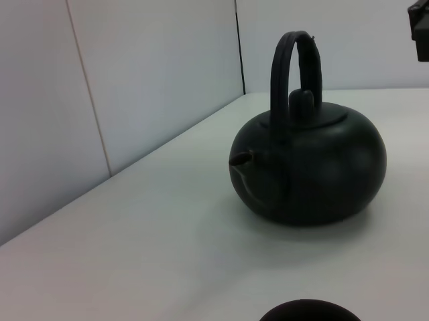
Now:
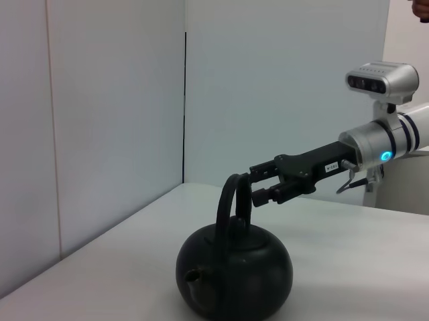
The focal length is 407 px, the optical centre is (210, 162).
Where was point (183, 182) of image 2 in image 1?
[244, 93]
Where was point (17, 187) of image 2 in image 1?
[38, 94]
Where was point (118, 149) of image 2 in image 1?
[157, 52]
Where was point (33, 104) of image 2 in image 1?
out of view
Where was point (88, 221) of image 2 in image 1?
[135, 135]
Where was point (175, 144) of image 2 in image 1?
[228, 49]
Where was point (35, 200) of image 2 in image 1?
[64, 110]
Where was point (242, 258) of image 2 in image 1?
[312, 137]
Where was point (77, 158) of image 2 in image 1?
[107, 62]
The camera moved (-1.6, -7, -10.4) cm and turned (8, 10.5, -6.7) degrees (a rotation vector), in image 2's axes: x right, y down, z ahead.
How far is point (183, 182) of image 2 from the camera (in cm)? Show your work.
Same point in image 1: (244, 93)
Lens distortion: small
Corrected for the turn = (244, 93) rotated by (-8, -10.5, 6.7) degrees = (174, 151)
Parallax in y = 151 - 182 = -31 px
Pixels from centre = 151 - 162 = -11 px
Depth = (focal length * move down - pixels from centre * move ahead) / parallax = (407 * (-7) - (-11) * (-10.4)) / (-31) = (-2849 - 114.4) / (-31) = -2963.4 / (-31) = 95.6 cm
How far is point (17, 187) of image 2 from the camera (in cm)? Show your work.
Same point in image 1: (38, 94)
Lens distortion: small
Corrected for the turn = (38, 94) rotated by (-8, -10.5, 6.7) degrees = (-47, 122)
Parallax in y = 122 - 187 = -65 px
Pixels from centre = 122 - 162 = -40 px
Depth = (focal length * move down - pixels from centre * move ahead) / parallax = (407 * (-7) - (-40) * (-10.4)) / (-65) = (-2849 - 416) / (-65) = -3265 / (-65) = 50.2 cm
